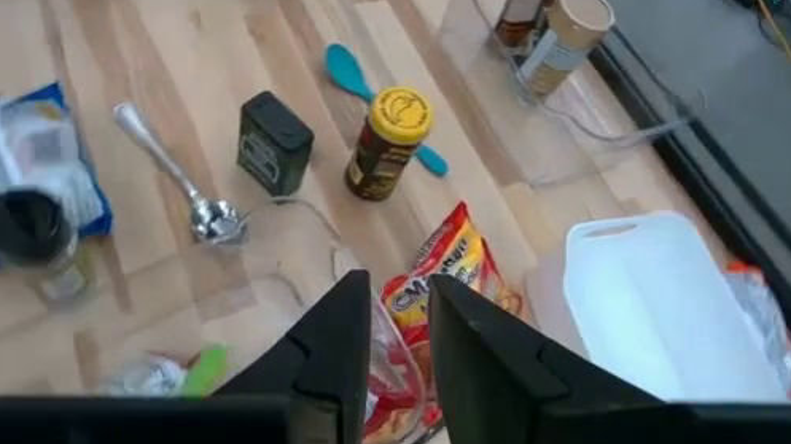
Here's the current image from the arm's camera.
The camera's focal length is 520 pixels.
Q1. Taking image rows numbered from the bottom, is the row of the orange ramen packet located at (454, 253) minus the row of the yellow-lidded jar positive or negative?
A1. Negative

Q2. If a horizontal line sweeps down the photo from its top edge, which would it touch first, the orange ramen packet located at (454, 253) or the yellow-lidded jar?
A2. The yellow-lidded jar

